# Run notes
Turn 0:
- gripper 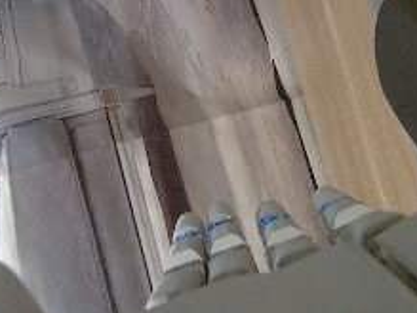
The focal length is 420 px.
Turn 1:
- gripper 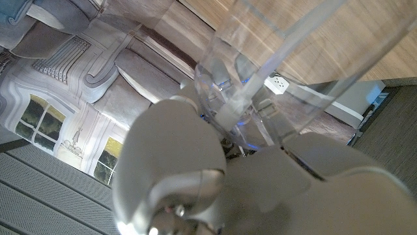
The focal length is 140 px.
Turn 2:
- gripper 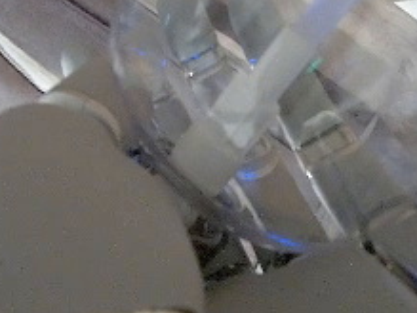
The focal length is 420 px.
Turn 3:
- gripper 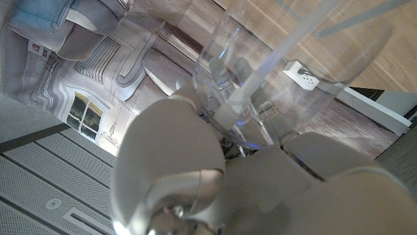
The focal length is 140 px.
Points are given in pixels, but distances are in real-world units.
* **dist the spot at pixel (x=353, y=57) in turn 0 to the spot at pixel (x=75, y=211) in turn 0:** 32cm
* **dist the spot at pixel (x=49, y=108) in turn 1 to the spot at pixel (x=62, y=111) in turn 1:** 6cm
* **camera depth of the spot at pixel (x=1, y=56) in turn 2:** 56cm
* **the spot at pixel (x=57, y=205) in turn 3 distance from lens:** 102cm
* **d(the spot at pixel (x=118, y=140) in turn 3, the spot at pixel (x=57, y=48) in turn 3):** 47cm
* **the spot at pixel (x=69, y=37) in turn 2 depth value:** 57cm
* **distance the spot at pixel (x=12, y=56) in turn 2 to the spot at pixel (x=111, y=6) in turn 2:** 15cm
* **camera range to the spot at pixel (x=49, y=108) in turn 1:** 61cm
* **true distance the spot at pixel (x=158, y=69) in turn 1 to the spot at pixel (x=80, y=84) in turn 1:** 31cm
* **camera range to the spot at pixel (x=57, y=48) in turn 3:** 66cm
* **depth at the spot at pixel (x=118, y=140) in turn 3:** 71cm
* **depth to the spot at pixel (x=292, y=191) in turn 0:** 56cm
